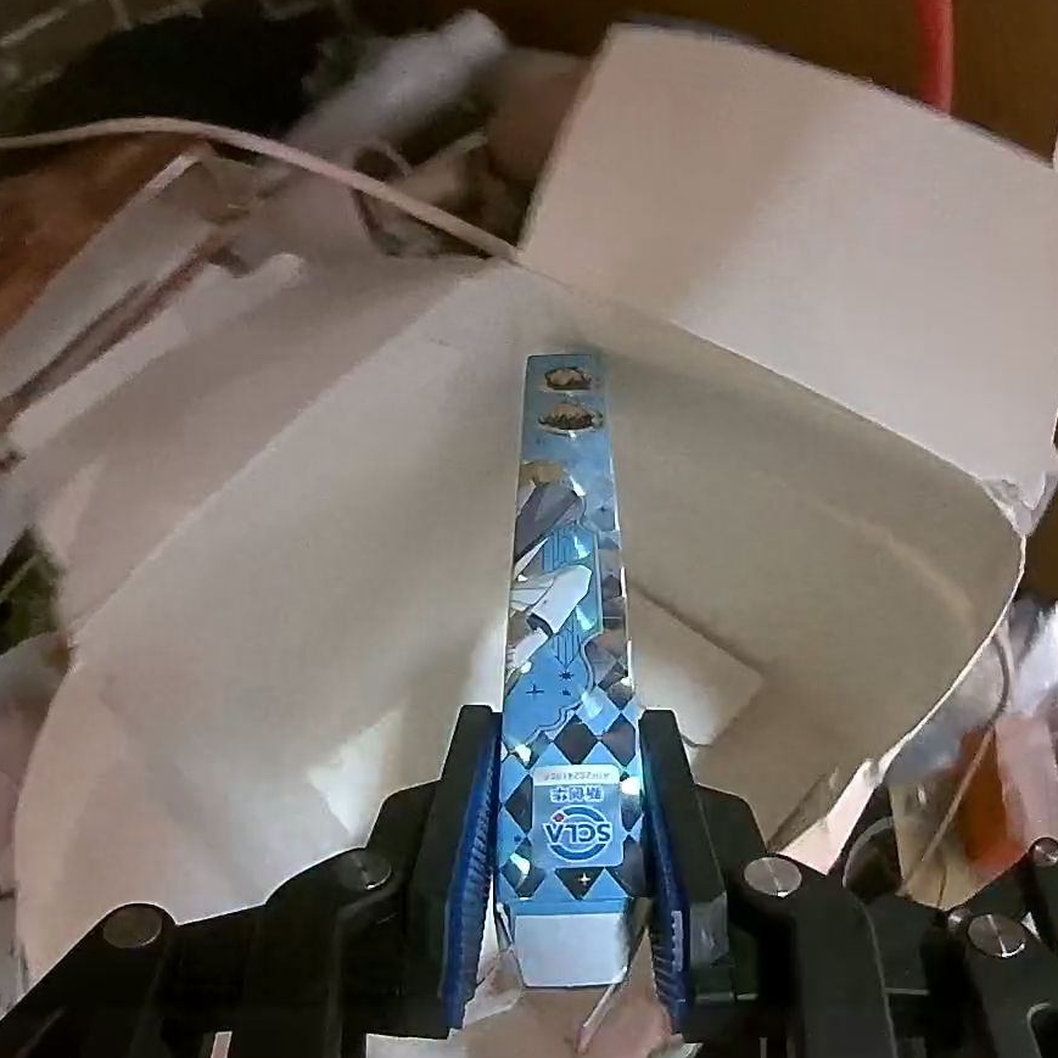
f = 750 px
Input: How much is the width of the long blue patterned box at (570, 879)?
Output: 0.019 metres.
Input: I'd like the distance from the camera to the long blue patterned box at (570, 879).
Output: 0.093 metres.
